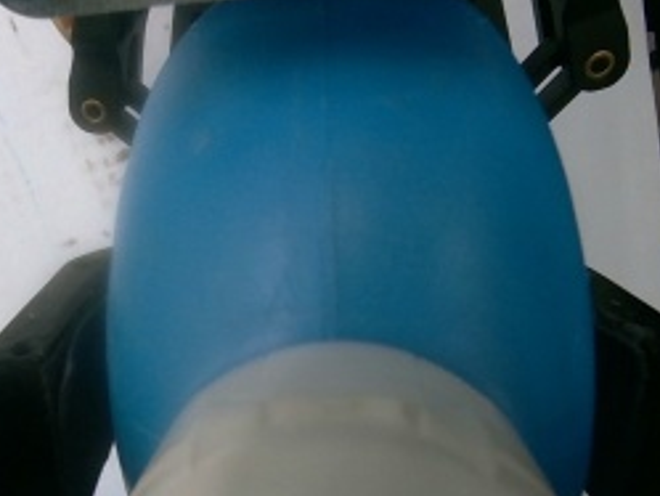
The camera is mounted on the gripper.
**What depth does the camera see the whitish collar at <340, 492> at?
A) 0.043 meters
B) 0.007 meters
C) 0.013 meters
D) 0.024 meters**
A

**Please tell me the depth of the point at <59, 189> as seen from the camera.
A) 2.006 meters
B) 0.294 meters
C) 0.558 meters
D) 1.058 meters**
B

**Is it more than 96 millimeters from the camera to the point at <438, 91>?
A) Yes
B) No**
B

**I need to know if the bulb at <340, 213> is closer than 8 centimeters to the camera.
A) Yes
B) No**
A

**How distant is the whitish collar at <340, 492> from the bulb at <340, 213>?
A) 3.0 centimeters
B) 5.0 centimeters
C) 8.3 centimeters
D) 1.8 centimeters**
A

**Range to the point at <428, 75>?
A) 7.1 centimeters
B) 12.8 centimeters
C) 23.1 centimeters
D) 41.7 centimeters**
A

